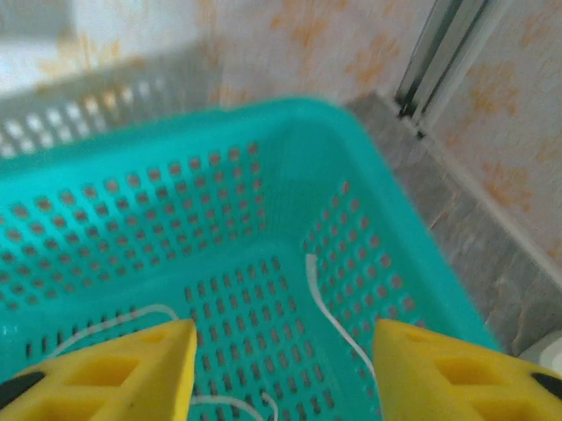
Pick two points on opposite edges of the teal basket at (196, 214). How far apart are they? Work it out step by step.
True span ≈ 16.9 cm
Opposite edges: (248, 108), (248, 402)
Span in the image = 402 − 108 = 294 px
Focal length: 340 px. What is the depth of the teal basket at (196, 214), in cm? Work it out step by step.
Depth = focal length × true span / span in the image = 340 × 16.9 / 294 = 19.5 cm
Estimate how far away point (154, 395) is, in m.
0.07
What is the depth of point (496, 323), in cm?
23.7
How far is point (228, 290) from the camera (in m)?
0.23
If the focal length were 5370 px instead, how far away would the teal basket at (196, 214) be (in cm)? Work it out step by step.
Depth = focal length × true span / span in the image = 5370 × 16.9 / 294 = 308.7 cm
